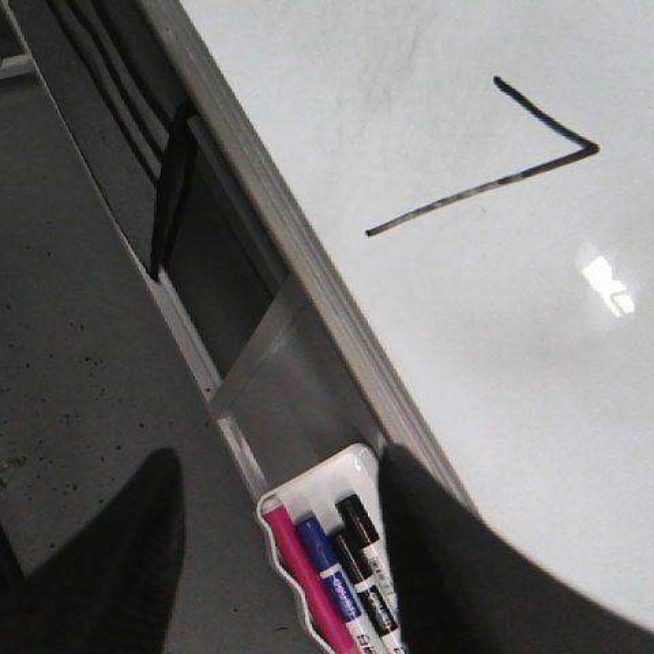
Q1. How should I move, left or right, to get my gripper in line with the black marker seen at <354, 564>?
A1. The answer is right.

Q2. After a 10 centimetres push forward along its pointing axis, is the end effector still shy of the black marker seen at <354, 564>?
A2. yes

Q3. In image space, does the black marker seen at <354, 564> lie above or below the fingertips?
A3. The black marker seen at <354, 564> appears below the fingertips in the 2D image.

